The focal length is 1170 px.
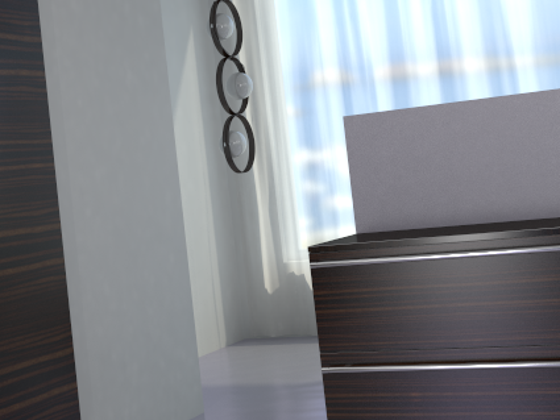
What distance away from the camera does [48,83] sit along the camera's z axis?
4.75 meters

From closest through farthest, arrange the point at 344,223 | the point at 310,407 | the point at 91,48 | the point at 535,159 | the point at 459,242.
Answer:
the point at 459,242 < the point at 535,159 < the point at 91,48 < the point at 310,407 < the point at 344,223

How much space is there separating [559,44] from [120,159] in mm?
3068

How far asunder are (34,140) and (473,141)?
169 cm

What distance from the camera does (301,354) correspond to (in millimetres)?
7145

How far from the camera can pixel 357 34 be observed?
7507 mm

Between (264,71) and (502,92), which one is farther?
(264,71)

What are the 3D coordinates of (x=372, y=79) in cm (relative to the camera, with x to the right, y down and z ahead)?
(59, -84, 750)

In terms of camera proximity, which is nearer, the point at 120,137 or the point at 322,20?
the point at 120,137

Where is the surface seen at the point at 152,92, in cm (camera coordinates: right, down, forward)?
(-61, -56, 551)

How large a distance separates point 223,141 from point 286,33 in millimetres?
1343

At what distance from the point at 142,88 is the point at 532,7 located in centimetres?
273

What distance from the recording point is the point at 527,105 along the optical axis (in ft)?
13.6

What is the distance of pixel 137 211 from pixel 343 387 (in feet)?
5.50

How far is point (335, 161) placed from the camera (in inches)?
301

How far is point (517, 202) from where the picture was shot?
4.18m

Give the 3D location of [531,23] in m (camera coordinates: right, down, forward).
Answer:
(1.51, -1.12, 6.99)

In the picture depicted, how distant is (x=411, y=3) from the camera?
24.1 ft

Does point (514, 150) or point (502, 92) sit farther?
point (502, 92)

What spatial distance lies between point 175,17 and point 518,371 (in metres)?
4.44

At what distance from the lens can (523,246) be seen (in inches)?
146

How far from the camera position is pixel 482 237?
12.3 feet

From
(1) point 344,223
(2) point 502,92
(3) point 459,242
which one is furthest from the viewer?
(1) point 344,223
